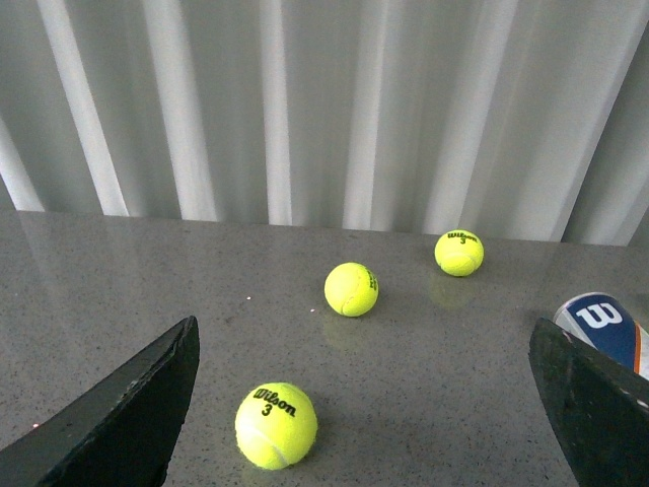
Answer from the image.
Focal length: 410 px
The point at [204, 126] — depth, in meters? The point at [204, 126] sits about 0.622 m away.
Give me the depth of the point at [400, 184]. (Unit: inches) It's 26.5 in away.
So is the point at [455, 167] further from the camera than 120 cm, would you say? No
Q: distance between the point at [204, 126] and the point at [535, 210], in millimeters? That's roughly 564 mm.
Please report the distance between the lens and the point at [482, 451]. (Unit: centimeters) The depth is 36.3 cm.
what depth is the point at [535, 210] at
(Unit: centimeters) About 68.7 cm from the camera.
